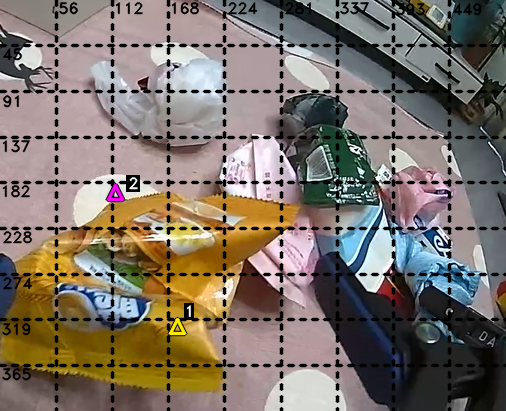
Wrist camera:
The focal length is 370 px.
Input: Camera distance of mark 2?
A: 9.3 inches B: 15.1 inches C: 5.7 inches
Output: A: 9.3 inches
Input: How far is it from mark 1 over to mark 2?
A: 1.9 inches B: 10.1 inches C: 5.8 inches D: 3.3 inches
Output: C: 5.8 inches
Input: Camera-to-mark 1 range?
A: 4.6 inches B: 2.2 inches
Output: A: 4.6 inches
